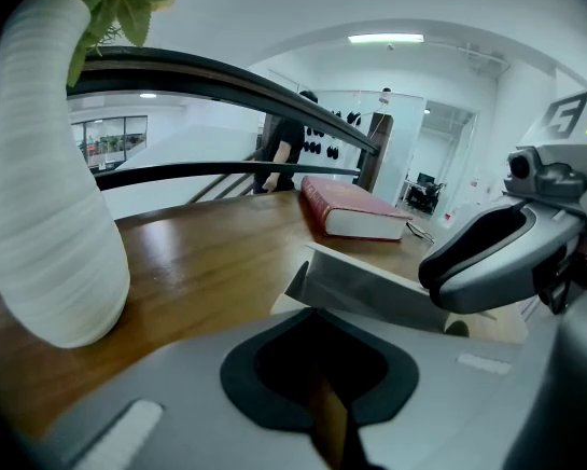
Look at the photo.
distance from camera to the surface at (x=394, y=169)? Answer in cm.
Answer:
251.6 cm
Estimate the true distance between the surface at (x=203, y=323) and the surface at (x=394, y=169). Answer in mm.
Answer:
3334 mm
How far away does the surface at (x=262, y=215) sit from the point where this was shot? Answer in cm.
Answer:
28.5 cm
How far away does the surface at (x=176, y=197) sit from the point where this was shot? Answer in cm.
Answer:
154.9 cm
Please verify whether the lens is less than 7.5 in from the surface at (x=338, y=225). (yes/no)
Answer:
no
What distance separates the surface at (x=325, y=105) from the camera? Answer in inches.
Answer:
117.2 in
